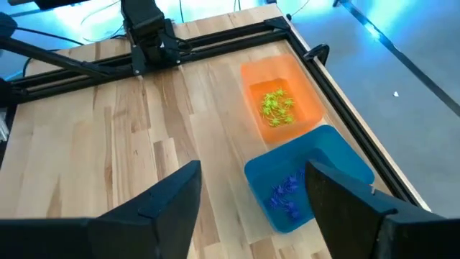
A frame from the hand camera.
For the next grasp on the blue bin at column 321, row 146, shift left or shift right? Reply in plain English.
Relative to the gripper, the blue bin is on the right.

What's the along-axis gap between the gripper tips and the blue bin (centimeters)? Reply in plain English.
The along-axis distance from the fingertips to the blue bin works out to 32.8 centimeters.

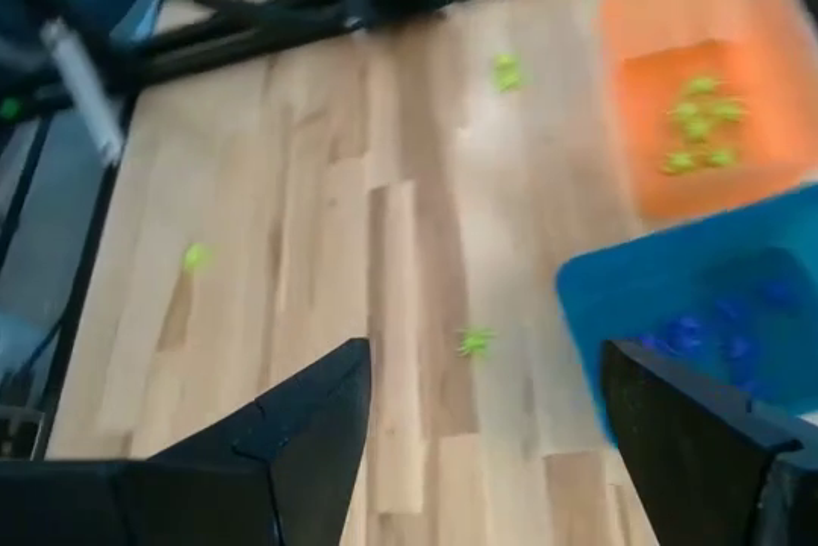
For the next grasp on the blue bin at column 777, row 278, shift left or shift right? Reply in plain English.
Relative to the gripper, the blue bin is on the right.

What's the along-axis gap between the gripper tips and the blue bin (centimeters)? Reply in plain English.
The along-axis distance from the fingertips to the blue bin works out to 22.4 centimeters.

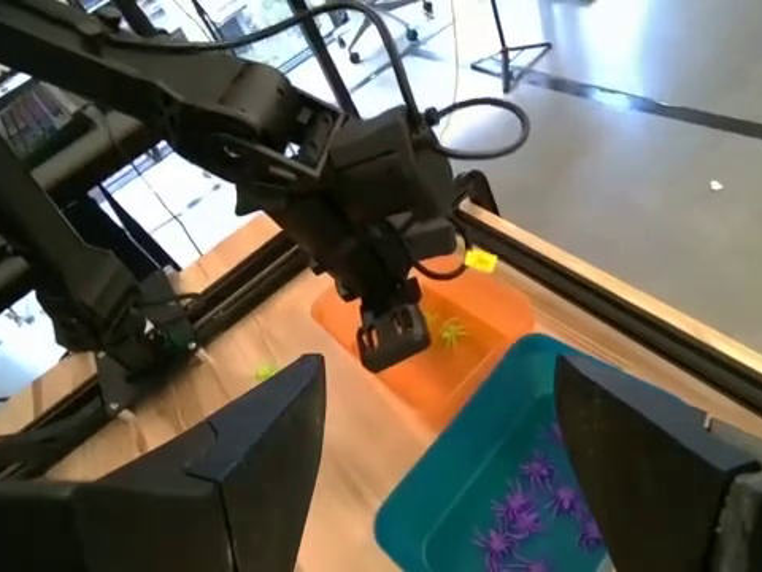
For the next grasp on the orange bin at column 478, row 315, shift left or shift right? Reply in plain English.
Relative to the gripper, the orange bin is on the right.

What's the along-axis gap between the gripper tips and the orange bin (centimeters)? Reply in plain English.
The along-axis distance from the fingertips to the orange bin works out to 35.9 centimeters.

